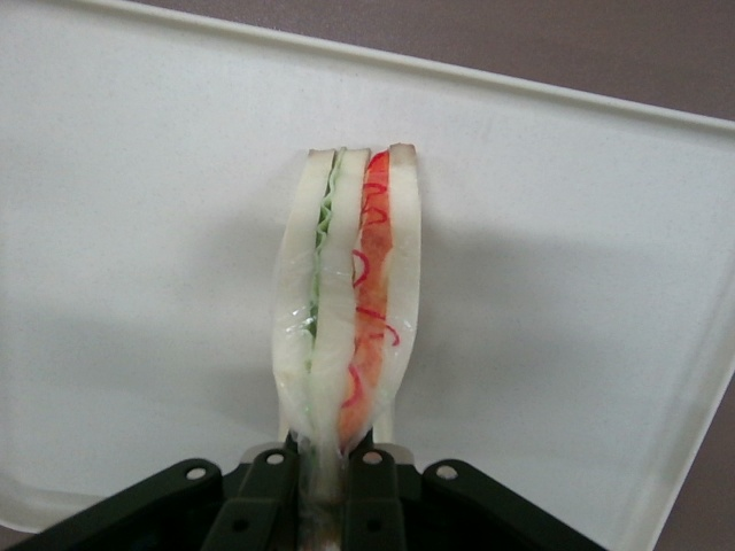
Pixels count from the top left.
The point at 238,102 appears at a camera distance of 7 in.
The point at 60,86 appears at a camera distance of 7 in.
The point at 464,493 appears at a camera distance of 4 in.
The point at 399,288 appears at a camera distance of 6 in.
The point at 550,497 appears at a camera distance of 10 in.
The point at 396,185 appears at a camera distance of 7 in.
